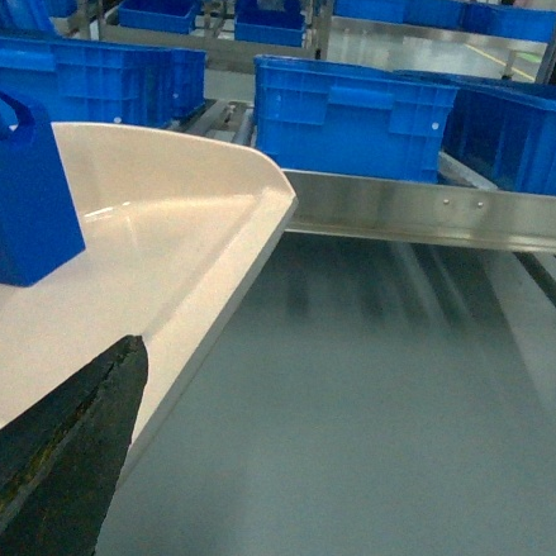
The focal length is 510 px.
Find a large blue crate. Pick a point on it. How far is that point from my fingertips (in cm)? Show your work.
Where the fingertips would meet: at (336, 376), depth ≈ 10.1 cm
Large blue crate: at (327, 118), depth ≈ 78.5 cm
Ahead = object depth - fingertip depth = 78.5 - 10.1 = 68.4 cm
Right of the fingertips ≈ 4.7 cm
Down from the fingertips ≈ -24.4 cm
Straight-line distance = √(ahead² + right² + down²) = √(68.4² + 4.7² + (-24.4)²) = 72.8 cm
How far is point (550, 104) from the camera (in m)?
0.750
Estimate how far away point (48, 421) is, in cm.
7.5
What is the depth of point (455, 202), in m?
0.778
